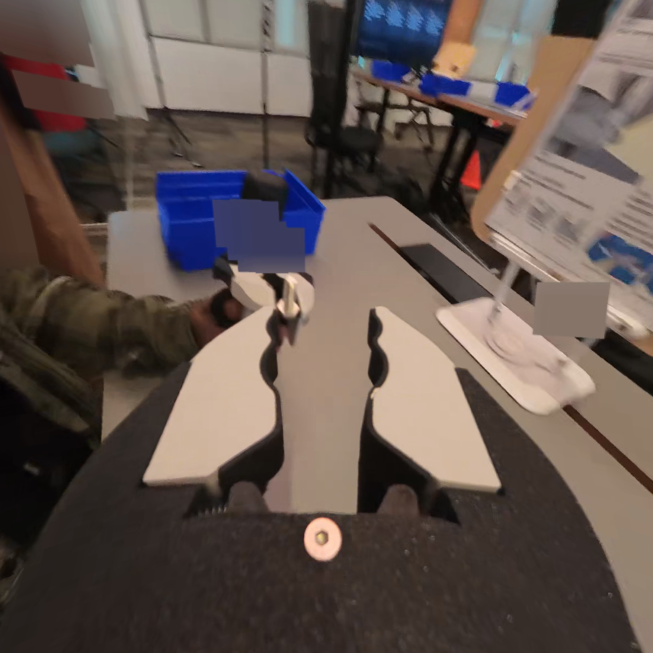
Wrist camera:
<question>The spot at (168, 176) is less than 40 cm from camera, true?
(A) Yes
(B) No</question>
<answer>B</answer>
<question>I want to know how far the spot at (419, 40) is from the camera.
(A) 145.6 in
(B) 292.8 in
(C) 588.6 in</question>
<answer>A</answer>
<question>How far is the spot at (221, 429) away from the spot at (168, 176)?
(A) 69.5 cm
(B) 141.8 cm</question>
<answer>A</answer>
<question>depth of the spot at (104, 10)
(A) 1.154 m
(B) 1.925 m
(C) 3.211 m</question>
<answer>C</answer>
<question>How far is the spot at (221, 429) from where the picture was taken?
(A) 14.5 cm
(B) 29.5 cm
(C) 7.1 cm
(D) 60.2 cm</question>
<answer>C</answer>
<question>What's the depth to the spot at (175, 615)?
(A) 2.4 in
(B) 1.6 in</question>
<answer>B</answer>
